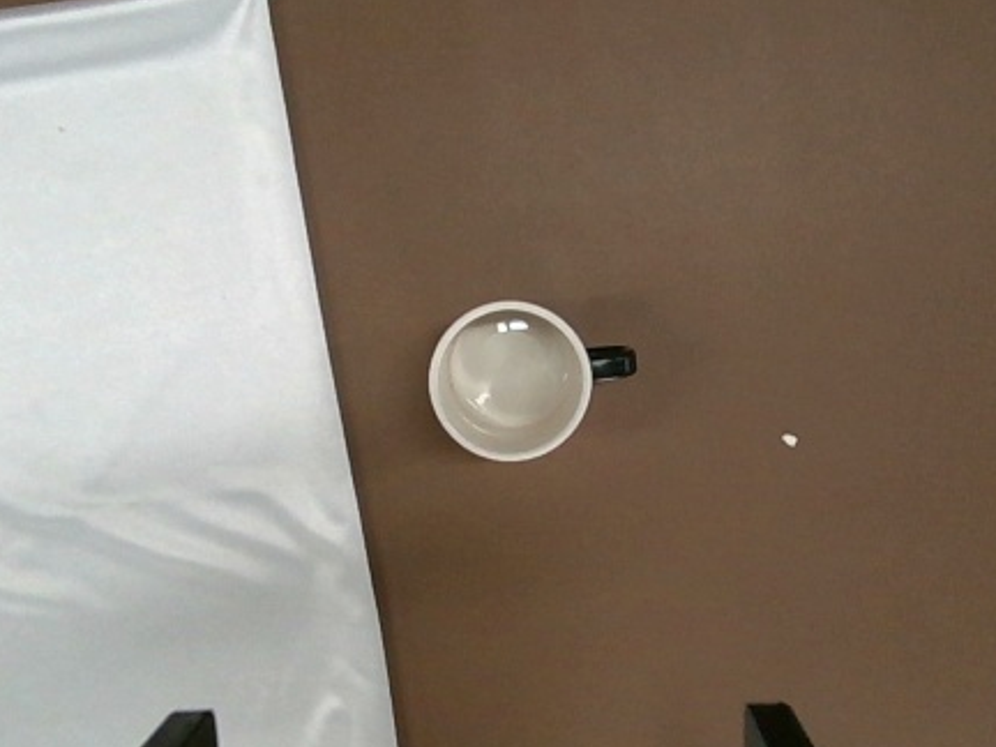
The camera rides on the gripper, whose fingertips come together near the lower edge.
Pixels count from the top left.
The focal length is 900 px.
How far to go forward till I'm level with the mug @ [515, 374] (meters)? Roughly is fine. 0.44 meters.
